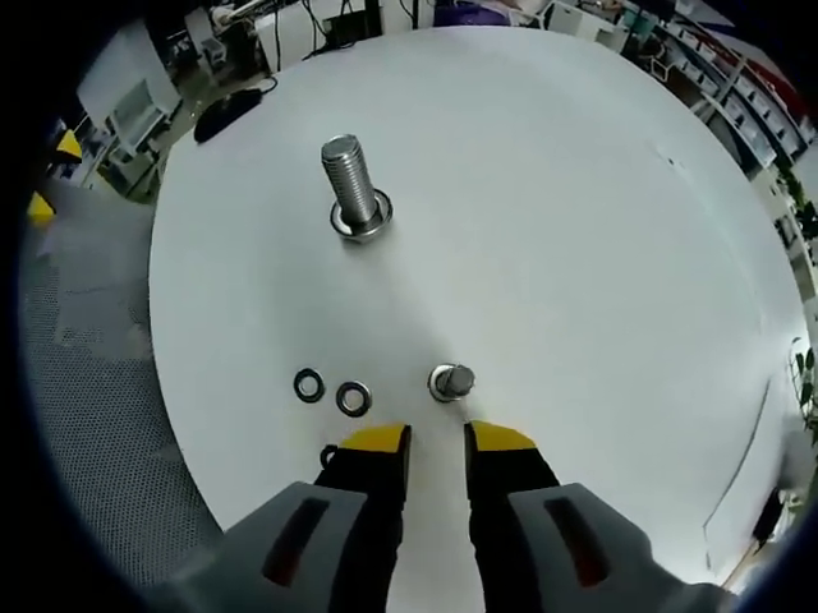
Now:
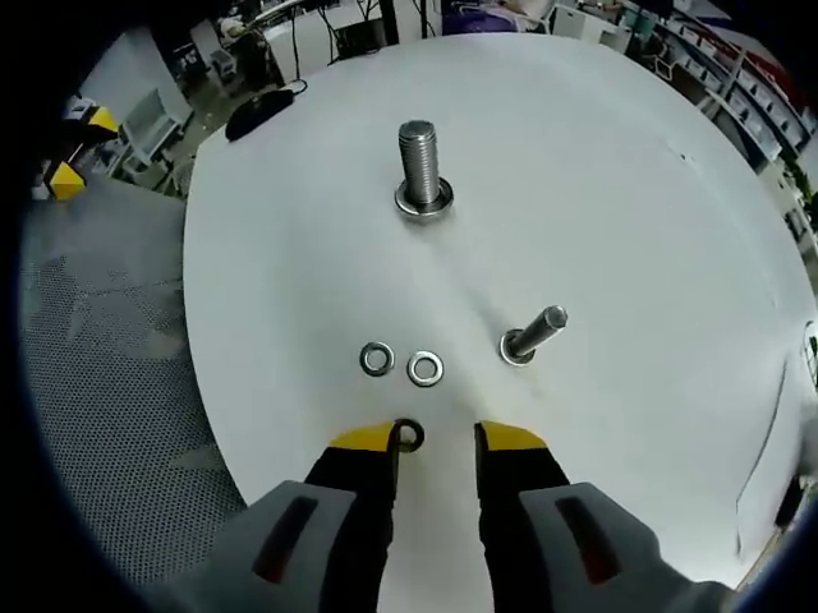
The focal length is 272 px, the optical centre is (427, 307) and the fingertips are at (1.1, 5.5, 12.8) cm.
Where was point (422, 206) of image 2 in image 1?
[359, 225]
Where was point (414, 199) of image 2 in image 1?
[350, 218]
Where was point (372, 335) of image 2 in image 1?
[306, 359]
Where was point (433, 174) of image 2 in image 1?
[366, 191]
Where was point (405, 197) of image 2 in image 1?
[341, 216]
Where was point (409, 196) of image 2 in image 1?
[344, 215]
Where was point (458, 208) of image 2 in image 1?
[400, 224]
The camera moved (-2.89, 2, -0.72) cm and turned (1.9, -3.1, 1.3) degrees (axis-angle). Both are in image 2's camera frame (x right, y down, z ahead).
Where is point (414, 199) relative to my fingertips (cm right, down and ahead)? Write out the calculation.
Match in image 1: (350, 218)
Lens distortion: too large to triangulate
Depth by eye ≈ 15.4 cm
Right of the camera ≈ -0.7 cm
Down from the camera ≈ -6.5 cm
Offset = (right, down, depth) - fingertips = (-0.7, -6.5, 15.4) - (1.1, 5.5, 12.8) = (-1.8, -12.0, 2.6) cm
Between the fingers? no
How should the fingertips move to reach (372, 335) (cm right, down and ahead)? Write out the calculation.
Match in image 1: (306, 359)
Lens distortion: too large to triangulate
Depth by eye ≈ 14.8 cm
Right of the camera = (x - centre x) · depth / focal length = (372 - 427) · 14.8 / 272 = -3.0 cm
Down from the camera = (y - centre y) · depth / focal length = (335 - 307) · 14.8 / 272 = 1.5 cm
Offset = (right, down, depth) - fingertips = (-3.0, 1.5, 14.8) - (1.1, 5.5, 12.8) = (-4.1, -4.0, 2.0) cm
Between the fingers? no
